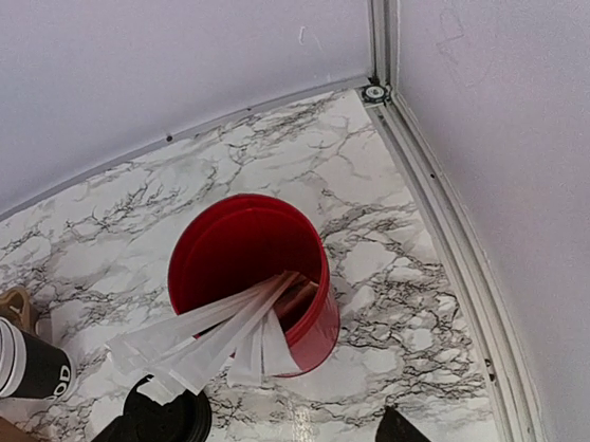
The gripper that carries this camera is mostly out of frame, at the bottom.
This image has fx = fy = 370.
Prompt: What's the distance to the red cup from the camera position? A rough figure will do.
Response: 0.29 m.

